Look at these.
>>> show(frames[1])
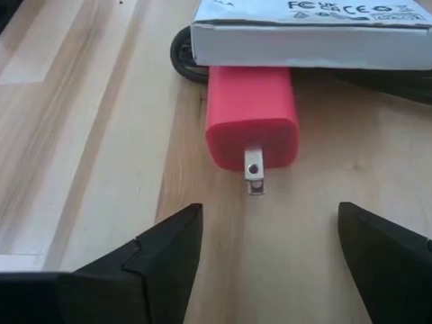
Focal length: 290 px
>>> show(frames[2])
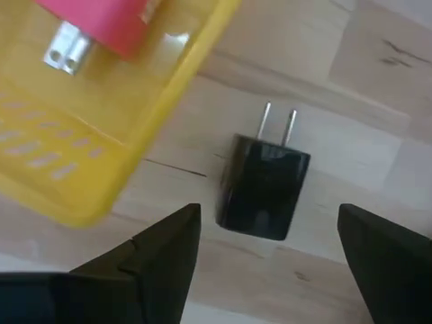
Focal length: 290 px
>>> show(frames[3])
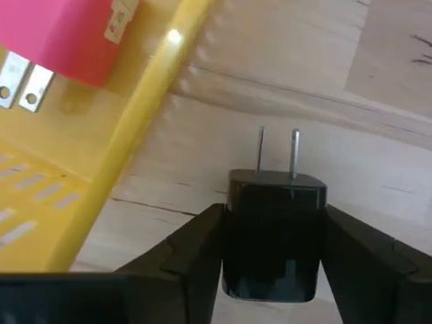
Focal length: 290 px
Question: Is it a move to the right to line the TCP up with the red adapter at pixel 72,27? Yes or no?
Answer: No

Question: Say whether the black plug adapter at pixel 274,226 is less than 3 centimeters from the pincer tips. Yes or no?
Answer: Yes

